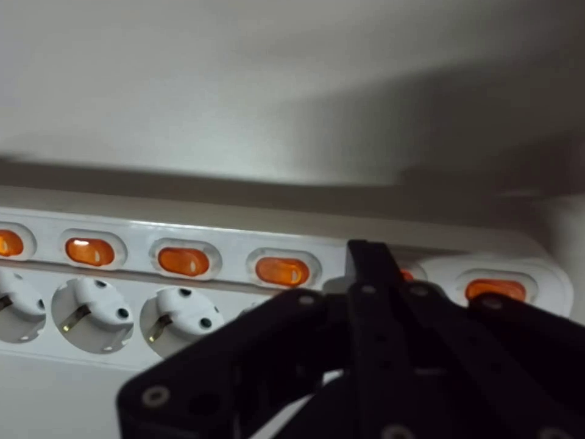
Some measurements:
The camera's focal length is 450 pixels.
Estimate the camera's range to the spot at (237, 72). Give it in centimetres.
19.7

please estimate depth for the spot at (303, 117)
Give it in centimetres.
20.0

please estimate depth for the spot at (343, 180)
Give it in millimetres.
207

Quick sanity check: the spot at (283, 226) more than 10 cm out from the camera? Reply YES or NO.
YES.

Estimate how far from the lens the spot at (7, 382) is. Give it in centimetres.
27.4

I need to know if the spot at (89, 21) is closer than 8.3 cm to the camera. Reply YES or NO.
NO.

